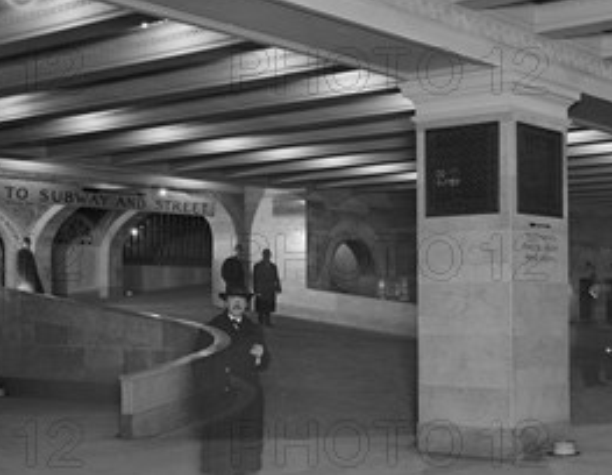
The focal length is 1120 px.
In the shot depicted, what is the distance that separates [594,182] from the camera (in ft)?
79.4

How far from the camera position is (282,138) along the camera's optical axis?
1916cm

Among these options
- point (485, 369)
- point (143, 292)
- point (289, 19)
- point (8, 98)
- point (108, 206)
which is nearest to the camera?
point (289, 19)

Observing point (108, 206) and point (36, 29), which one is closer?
point (36, 29)

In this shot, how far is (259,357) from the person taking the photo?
9.13m

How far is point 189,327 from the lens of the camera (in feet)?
54.5

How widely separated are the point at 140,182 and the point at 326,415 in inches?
499

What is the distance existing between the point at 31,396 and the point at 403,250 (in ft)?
54.2

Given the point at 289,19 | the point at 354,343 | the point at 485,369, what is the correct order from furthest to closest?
the point at 354,343
the point at 485,369
the point at 289,19

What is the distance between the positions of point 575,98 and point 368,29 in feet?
10.5

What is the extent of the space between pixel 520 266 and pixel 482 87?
5.93 feet

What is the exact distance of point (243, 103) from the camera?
1528 centimetres

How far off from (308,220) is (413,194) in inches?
120

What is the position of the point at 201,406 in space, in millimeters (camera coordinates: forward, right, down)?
(14049, -1254, 2059)

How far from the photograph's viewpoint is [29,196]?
1101 inches

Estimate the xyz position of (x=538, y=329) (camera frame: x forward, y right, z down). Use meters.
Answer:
(11.05, 2.33, 0.92)

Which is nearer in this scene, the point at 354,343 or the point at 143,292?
the point at 354,343

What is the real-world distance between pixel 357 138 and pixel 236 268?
9.30m

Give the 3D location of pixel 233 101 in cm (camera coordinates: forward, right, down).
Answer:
(1535, -96, -184)

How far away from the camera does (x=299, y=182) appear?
88.8 feet

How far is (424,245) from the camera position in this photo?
447 inches

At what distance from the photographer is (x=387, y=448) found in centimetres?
1161

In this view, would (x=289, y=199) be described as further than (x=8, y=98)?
Yes
